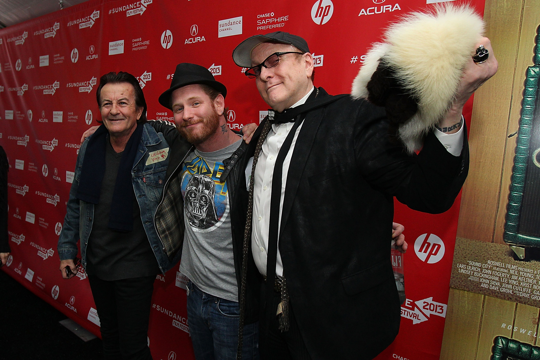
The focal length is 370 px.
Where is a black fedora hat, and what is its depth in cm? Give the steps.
Location: (190, 78)
Edge pixels: (159, 95), (212, 75)
Size in pixels = √((212 − 159)² + (95 − 75)²) = 57 px
Actual size ≈ 20.4 cm
Depth = focal length × actual size ÷ size in pixels = 370 × 20.4 ÷ 57 = 132.4 cm
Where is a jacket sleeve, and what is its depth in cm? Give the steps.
Location: (71, 217)
Edge pixels: (66, 259), (86, 139)
Size in pixels = √((86 − 66)² + (259 − 139)²) = 122 px
Actual size ≈ 51.5 cm
Depth = focal length × actual size ÷ size in pixels = 370 × 51.5 ÷ 122 = 156.2 cm
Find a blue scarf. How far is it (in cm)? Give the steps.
Location: (122, 177)
Edge pixels: (102, 124), (115, 229)
Size in pixels = √((115 − 102)² + (229 − 124)²) = 106 px
Actual size ≈ 41.1 cm
Depth = focal length × actual size ÷ size in pixels = 370 × 41.1 ÷ 106 = 143.5 cm
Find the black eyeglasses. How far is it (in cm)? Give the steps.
Location: (267, 63)
Edge pixels: (245, 75), (302, 52)
Size in pixels = √((302 − 245)² + (75 − 52)²) = 61 px
Actual size ≈ 17.8 cm
Depth = focal length × actual size ÷ size in pixels = 370 × 17.8 ÷ 61 = 108.0 cm
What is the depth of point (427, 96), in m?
0.670
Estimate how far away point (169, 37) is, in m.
1.958
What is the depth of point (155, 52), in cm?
202.7
